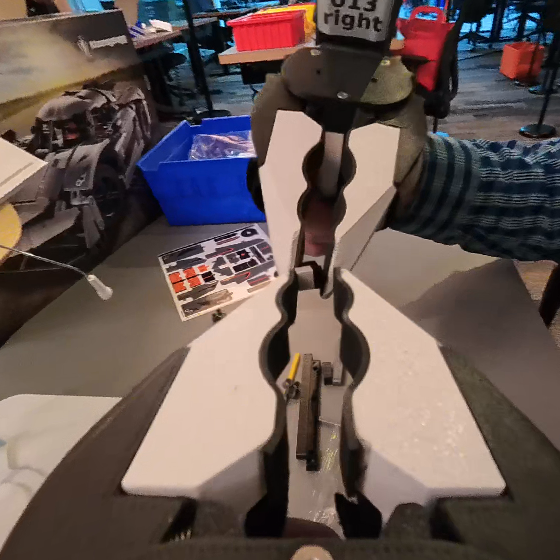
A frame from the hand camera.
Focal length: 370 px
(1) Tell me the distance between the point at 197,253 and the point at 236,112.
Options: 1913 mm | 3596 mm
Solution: 3596 mm
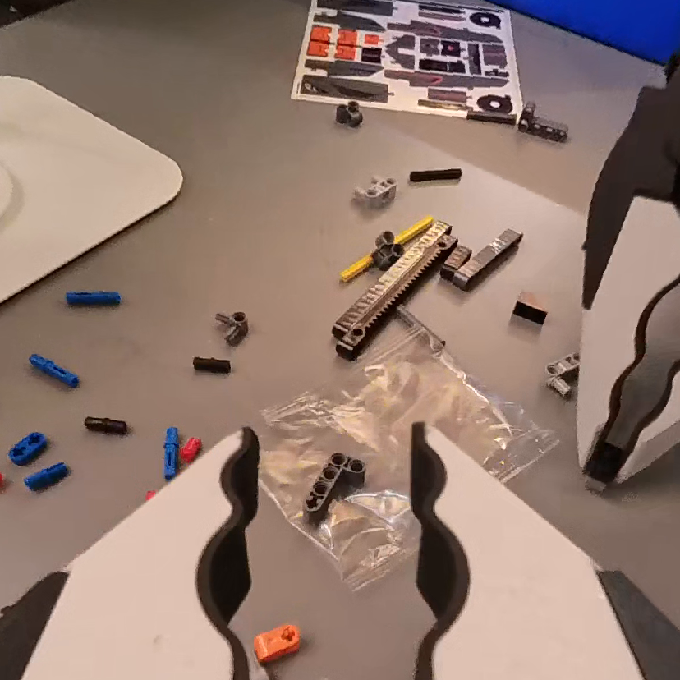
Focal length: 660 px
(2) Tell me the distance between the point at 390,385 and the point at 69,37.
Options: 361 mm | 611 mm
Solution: 361 mm
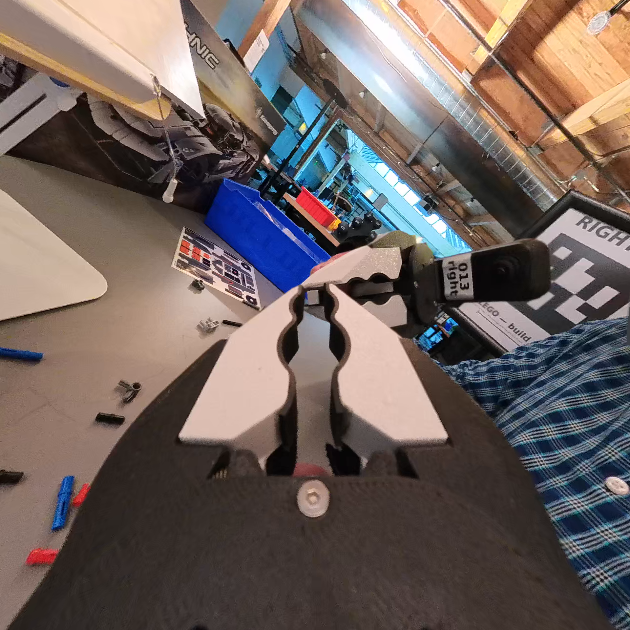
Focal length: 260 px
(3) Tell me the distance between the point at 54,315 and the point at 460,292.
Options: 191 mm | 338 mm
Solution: 338 mm
